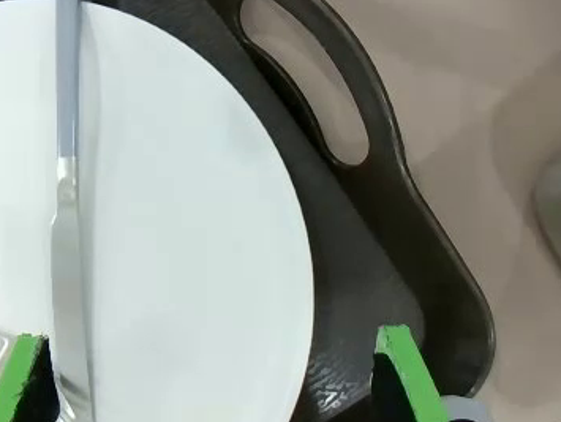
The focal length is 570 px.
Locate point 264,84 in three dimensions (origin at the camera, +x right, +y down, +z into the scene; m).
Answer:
(-0.006, -0.054, 0.243)

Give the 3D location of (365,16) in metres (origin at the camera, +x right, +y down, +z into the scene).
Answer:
(0.040, -0.087, 0.247)

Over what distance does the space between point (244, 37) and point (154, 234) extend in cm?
9.5

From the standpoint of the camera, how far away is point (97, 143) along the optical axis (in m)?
0.222

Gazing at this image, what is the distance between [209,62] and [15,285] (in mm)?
128

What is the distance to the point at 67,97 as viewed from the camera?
21.9 centimetres

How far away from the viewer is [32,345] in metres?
0.131

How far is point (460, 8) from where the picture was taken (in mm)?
248

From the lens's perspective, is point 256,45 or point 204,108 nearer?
point 204,108

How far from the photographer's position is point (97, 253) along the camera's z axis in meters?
0.224

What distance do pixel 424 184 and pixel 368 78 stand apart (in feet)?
0.196

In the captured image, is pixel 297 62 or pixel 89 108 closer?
pixel 89 108

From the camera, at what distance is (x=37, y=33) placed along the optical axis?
0.223 meters

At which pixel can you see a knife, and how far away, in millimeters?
[65,192], 222 millimeters

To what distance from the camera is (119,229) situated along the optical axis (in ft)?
0.733

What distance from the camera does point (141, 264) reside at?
22.3cm

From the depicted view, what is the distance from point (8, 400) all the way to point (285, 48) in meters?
0.187

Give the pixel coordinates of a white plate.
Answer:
[176,242]
